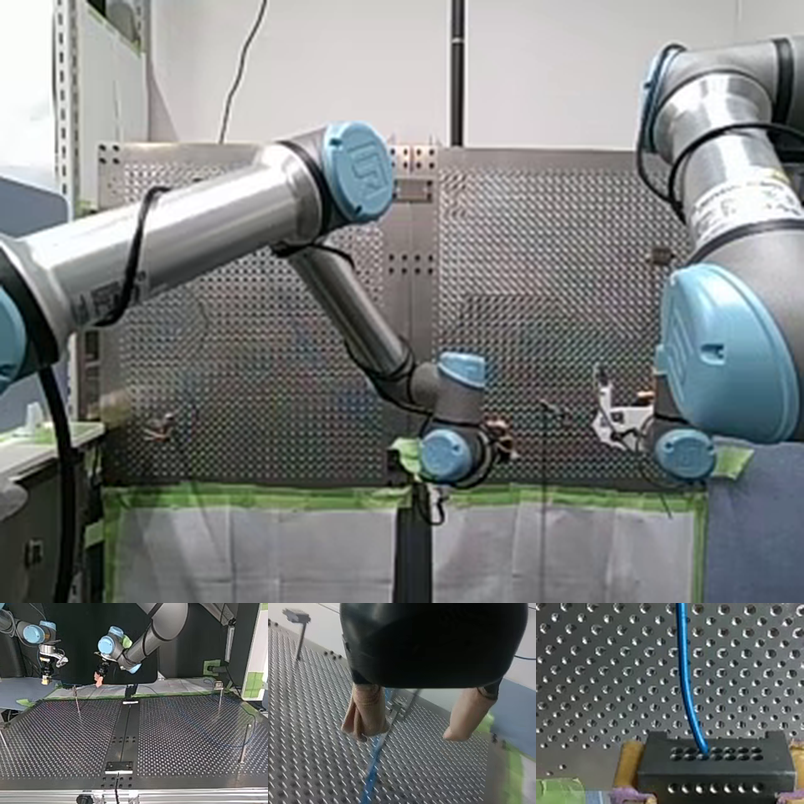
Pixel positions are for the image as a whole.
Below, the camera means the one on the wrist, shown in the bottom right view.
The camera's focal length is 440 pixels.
Can you measure the spot at [568, 771] to the spot at [629, 670]?
(A) 213mm
(B) 143mm
(C) 318mm
(D) 95mm
B
Depth reading at the spot at [539, 644]?
(A) 367mm
(B) 172mm
A
how far is it the spot at [765, 650] to the spot at [784, 688]
(A) 44mm
(B) 20mm
(C) 9mm
(D) 4mm
A
How far from the camera would you say the spot at [629, 670] is?
(A) 1225mm
(B) 684mm
(C) 382mm
C
